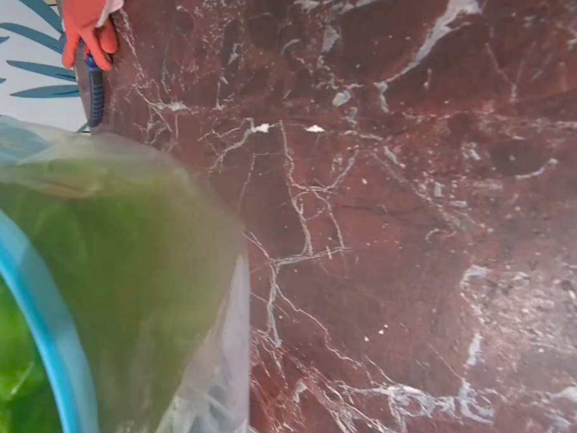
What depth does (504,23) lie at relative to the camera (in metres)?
0.208

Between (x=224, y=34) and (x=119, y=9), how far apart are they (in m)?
0.192

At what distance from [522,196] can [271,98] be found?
16.6 centimetres

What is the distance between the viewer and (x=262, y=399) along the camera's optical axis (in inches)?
17.32

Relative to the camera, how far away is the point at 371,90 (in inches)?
10.24

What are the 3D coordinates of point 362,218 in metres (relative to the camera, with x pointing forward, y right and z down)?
(0.286, 0.042, 0.003)

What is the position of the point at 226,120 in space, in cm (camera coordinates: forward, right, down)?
(36.3, -5.6, -7.4)

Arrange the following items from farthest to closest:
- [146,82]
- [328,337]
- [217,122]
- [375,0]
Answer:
[146,82] → [217,122] → [328,337] → [375,0]

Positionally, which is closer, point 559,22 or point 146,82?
point 559,22

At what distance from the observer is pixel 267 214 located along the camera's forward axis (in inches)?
13.93

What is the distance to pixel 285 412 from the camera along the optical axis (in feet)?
1.352

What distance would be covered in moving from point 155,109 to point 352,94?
25.8 centimetres

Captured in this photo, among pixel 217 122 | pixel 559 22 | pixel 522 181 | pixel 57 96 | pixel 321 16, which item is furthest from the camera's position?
pixel 57 96

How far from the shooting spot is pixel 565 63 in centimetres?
19.8

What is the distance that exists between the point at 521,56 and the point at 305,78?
0.120 meters

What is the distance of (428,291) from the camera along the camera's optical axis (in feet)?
0.869

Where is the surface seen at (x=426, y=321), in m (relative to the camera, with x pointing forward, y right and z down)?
(0.270, 0.077, 0.059)

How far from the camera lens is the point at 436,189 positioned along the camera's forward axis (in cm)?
24.7

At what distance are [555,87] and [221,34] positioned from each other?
8.83 inches

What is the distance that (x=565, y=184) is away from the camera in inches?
8.16

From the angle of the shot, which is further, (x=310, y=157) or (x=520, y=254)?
(x=310, y=157)

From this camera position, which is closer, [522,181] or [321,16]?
[522,181]

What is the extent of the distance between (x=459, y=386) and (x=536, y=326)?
5.9 centimetres
